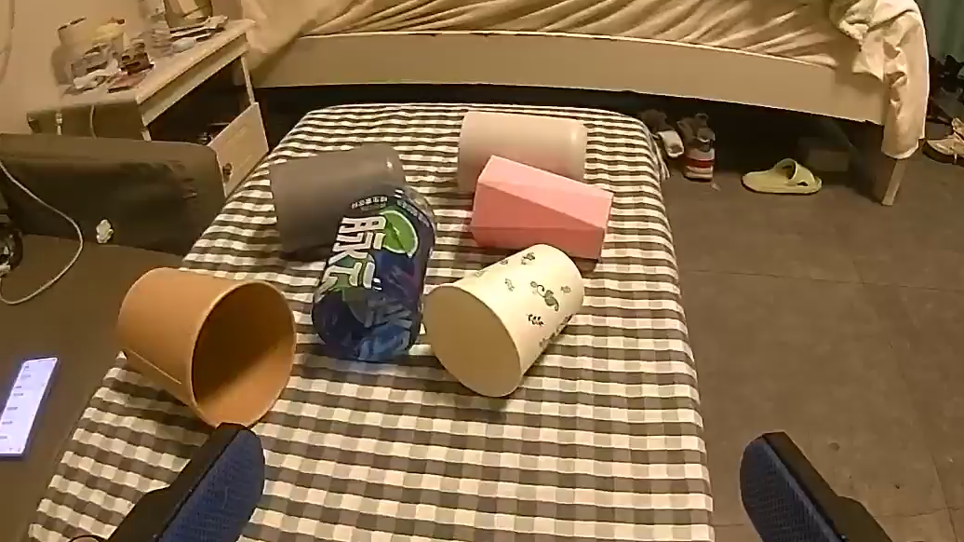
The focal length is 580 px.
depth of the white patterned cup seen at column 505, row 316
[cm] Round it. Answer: 30
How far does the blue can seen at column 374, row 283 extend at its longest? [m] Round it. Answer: 0.11
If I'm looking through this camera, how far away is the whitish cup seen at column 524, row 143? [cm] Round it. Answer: 45
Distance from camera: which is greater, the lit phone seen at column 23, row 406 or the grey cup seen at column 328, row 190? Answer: lit phone
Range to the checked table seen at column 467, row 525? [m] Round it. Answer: 0.27
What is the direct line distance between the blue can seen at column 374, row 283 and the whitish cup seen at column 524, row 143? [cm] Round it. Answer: 20
